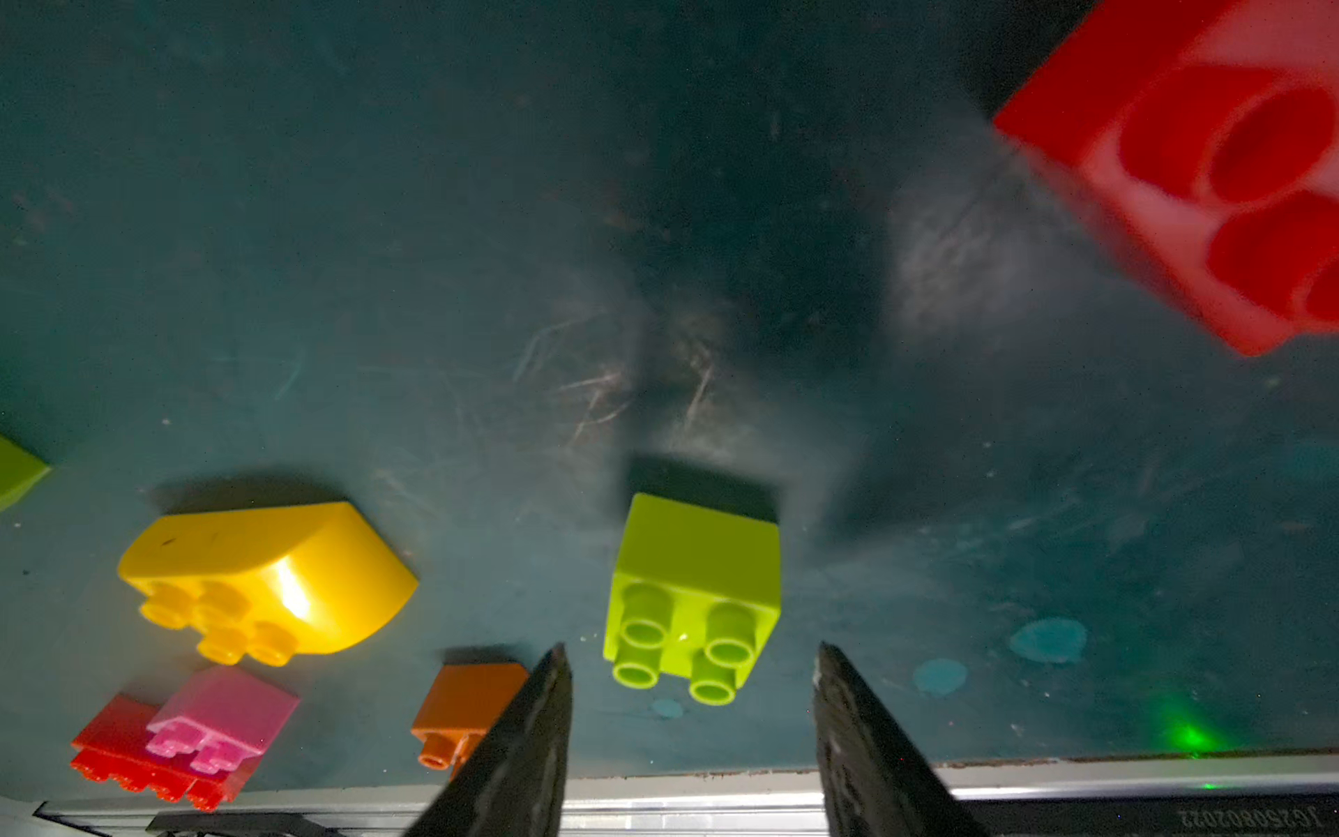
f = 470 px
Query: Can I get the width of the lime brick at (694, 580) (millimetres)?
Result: Around 30 mm, I'd say.
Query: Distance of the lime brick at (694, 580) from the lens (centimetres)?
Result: Around 8.5 cm.
